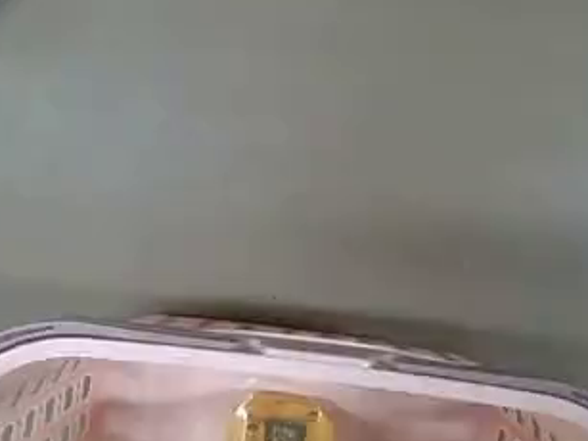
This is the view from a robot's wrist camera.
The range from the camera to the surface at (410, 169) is 437 mm.
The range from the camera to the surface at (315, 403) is 422 mm.
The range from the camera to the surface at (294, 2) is 433 mm.
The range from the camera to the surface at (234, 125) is 436 mm.
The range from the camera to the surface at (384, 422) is 438 mm.
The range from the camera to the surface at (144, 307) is 442 mm.
